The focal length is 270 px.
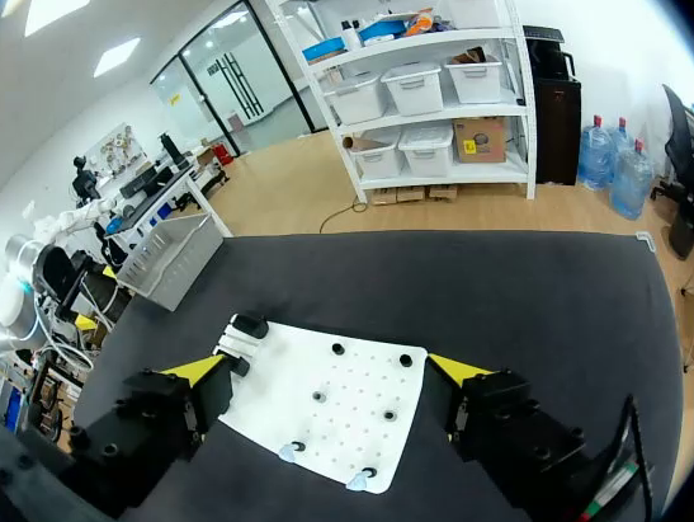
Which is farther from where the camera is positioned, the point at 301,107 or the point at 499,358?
the point at 301,107

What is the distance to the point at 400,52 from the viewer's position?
4.263 ft

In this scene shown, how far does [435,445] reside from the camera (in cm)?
19.5

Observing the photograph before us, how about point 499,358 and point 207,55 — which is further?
point 207,55

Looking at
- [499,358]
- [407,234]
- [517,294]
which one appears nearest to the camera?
[499,358]

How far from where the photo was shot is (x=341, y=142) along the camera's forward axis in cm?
150.6

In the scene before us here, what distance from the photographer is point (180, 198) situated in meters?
3.159

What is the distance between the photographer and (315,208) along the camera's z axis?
80.44 inches

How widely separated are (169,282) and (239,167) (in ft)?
12.228

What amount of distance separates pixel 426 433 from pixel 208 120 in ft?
16.056

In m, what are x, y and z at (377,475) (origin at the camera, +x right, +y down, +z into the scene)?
(0.031, 0.197, 0.188)

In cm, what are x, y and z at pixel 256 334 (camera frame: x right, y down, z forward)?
(-11.8, 9.7, 32.9)

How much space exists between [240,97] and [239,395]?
4182 millimetres

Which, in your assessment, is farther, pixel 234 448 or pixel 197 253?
pixel 197 253

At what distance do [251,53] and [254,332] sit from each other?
12.628 feet

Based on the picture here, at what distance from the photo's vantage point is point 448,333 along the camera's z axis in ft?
0.890

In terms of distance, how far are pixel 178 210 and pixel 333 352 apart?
382.5cm

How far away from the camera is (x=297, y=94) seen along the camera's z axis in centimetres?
306.0

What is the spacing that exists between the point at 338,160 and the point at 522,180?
68.09 inches

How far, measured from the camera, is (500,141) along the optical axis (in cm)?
127.4

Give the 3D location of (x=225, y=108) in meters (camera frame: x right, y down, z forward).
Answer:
(-1.886, -2.424, 3.423)

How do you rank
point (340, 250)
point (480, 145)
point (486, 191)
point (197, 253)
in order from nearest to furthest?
point (340, 250), point (197, 253), point (480, 145), point (486, 191)

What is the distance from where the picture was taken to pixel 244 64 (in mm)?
2767
